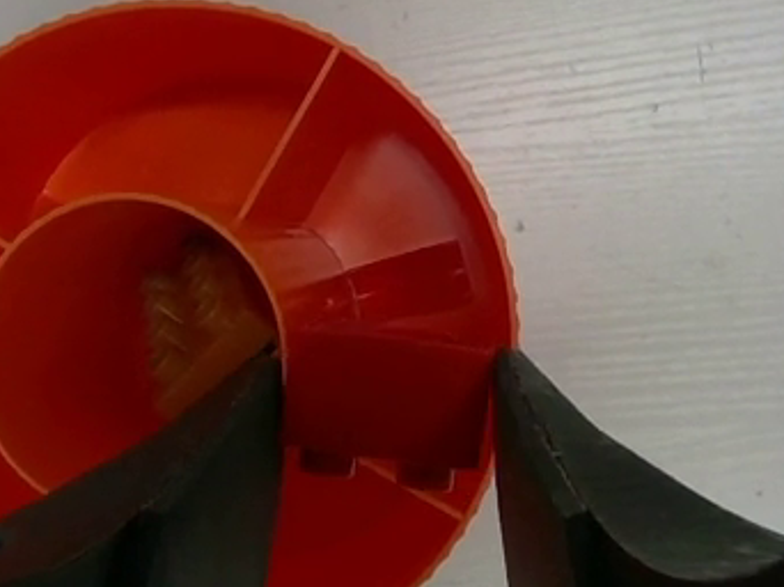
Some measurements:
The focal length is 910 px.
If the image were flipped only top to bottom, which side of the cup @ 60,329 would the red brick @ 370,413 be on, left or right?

Right

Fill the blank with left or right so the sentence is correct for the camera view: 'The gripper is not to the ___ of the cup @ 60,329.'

Left

